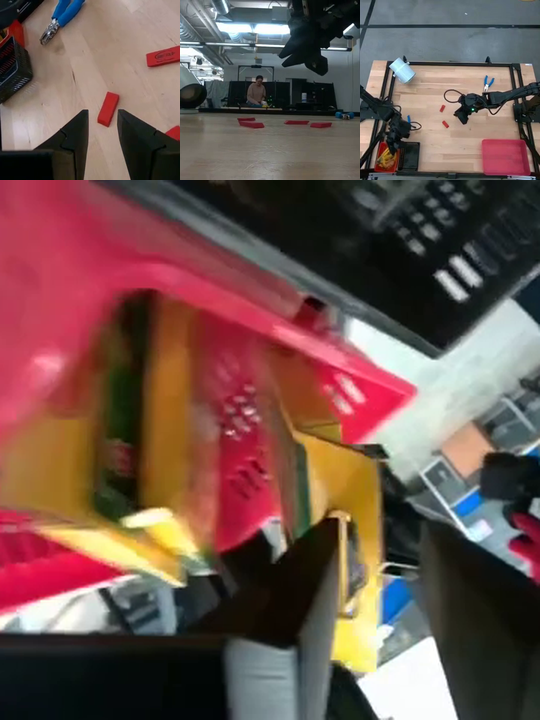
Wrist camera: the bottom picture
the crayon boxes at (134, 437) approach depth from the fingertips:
0.006 metres
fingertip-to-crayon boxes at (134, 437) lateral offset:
left by 0.054 metres
